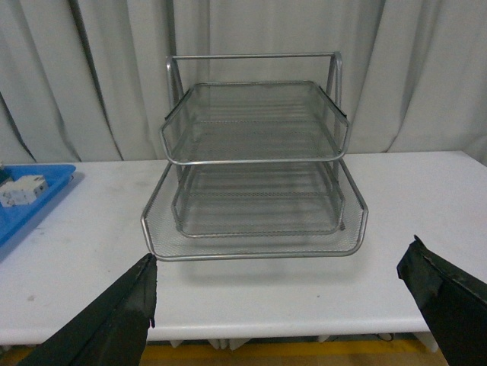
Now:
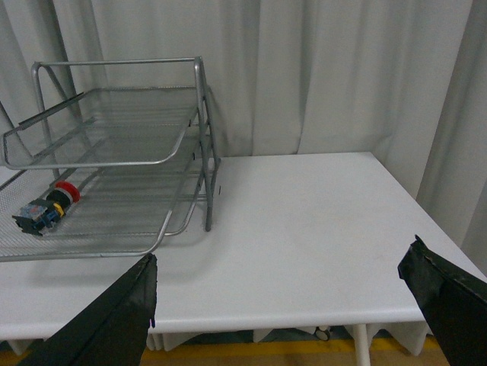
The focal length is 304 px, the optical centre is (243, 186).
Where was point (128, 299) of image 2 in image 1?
on the gripper
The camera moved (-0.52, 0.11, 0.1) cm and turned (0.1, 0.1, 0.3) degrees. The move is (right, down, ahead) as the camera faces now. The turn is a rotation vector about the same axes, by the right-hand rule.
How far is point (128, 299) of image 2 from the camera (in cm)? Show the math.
Match in image 1: it moves with the camera, so can't triangulate
Depth by eye ≈ 7.9 cm
